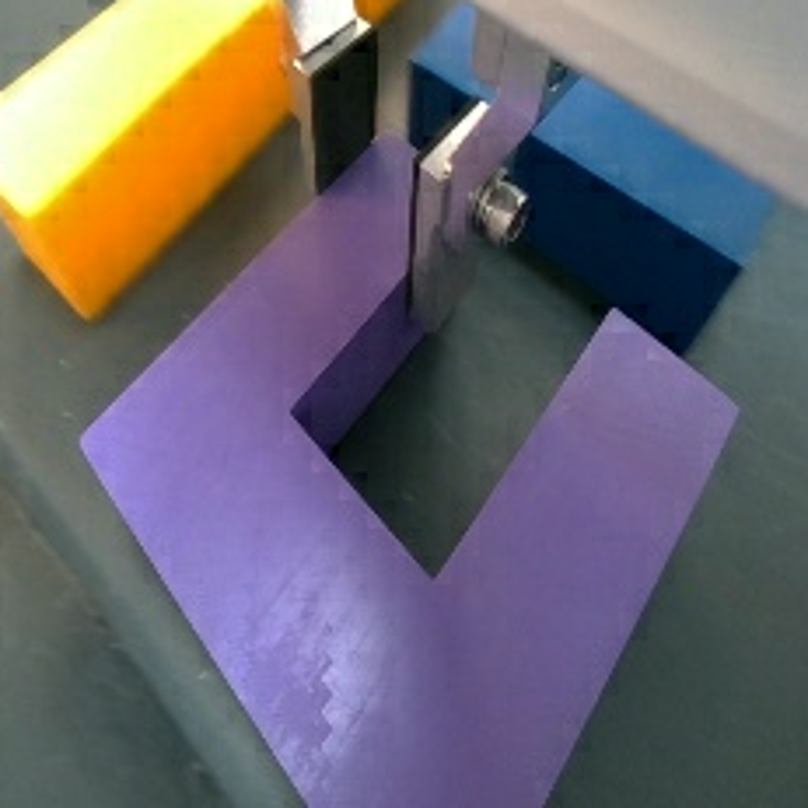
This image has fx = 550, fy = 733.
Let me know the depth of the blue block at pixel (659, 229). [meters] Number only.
0.139
